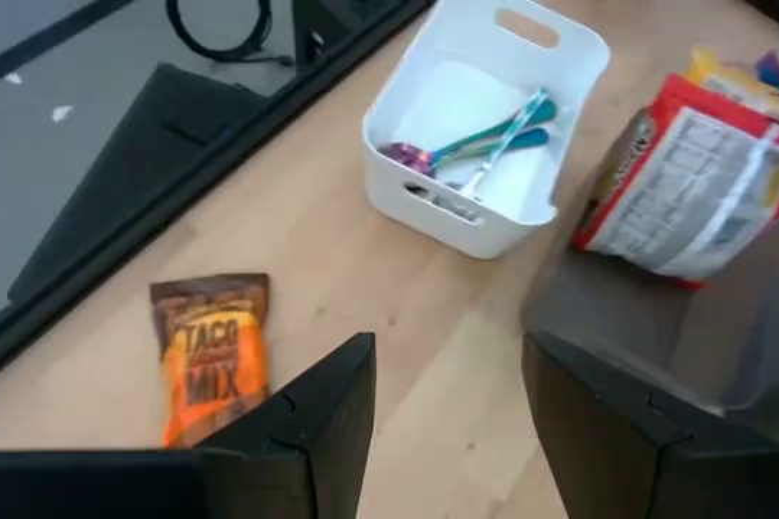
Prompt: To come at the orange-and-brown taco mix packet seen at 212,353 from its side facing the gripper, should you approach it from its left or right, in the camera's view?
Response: right

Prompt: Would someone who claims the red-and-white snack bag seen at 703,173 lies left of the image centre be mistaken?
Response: yes

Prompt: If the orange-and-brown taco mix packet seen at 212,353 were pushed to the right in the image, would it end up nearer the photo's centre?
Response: yes

